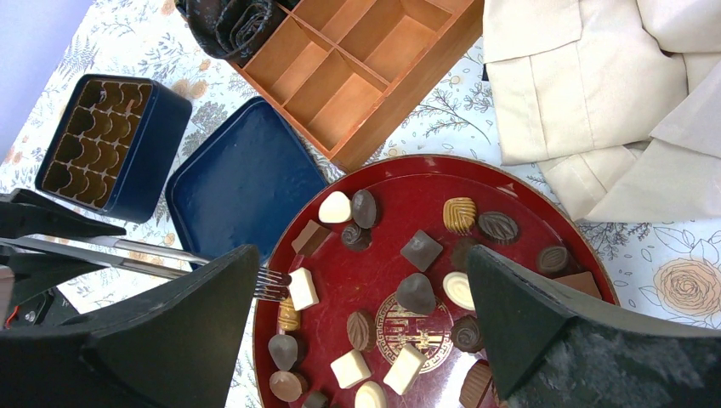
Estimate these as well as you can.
Should someone push the blue lid leftward, as the camera sees it, to bring it within the gripper's reach? -> no
Would pushing the blue lid toward the gripper mean moving it leftward in the camera's view? -> no
